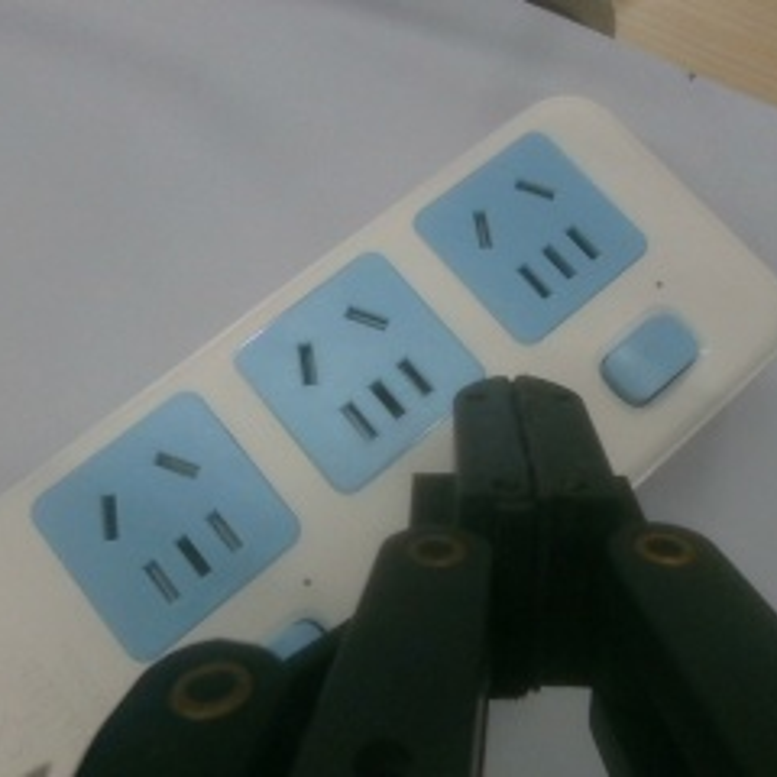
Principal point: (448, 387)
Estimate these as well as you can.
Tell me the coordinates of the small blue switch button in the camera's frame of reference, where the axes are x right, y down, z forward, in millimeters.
37, -5, 129
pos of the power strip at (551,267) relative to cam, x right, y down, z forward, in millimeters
20, -23, 134
